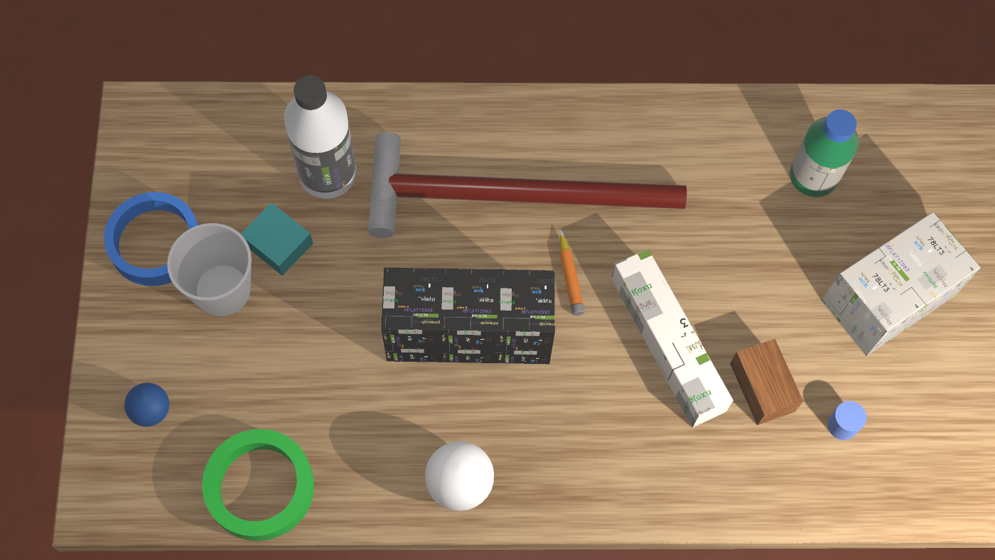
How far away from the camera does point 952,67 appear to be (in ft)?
7.38

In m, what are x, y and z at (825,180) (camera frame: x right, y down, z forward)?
(0.339, -0.102, 1.435)

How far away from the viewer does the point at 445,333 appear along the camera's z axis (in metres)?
1.31

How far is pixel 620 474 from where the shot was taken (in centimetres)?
135.8

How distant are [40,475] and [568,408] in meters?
0.94

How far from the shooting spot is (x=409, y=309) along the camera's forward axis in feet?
4.31

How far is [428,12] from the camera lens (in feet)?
7.44

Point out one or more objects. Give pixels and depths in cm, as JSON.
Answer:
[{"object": "ball", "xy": [459, 475], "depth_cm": 128.8}]

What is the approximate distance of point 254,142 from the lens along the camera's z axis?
1.48m

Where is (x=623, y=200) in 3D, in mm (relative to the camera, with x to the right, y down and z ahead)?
(131, -83, 1444)

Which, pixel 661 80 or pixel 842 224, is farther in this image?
pixel 661 80

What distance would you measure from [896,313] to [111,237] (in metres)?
0.79

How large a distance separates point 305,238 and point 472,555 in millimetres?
698

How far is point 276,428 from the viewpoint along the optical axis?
1.37 meters

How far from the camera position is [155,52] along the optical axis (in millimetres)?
2231

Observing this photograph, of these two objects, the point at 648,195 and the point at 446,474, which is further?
the point at 648,195

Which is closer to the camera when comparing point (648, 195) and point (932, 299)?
point (932, 299)

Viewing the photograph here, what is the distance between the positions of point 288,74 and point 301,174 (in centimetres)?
83.3
